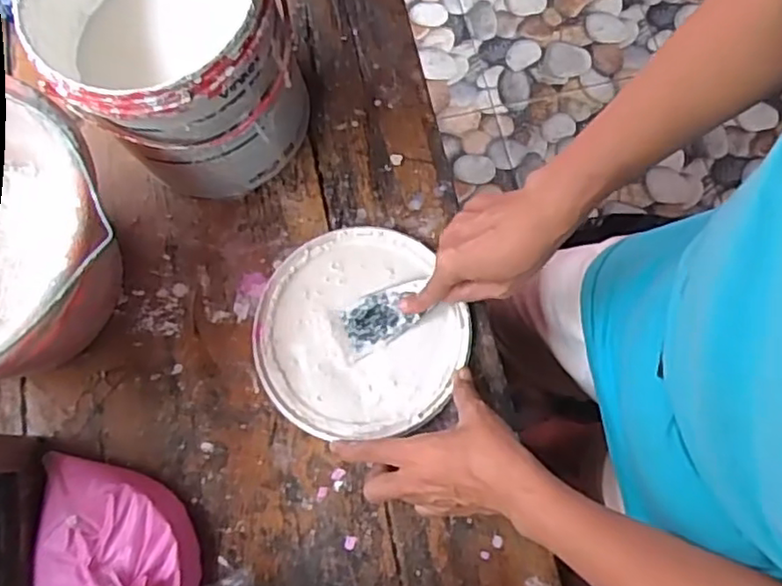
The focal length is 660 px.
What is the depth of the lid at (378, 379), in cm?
56.0
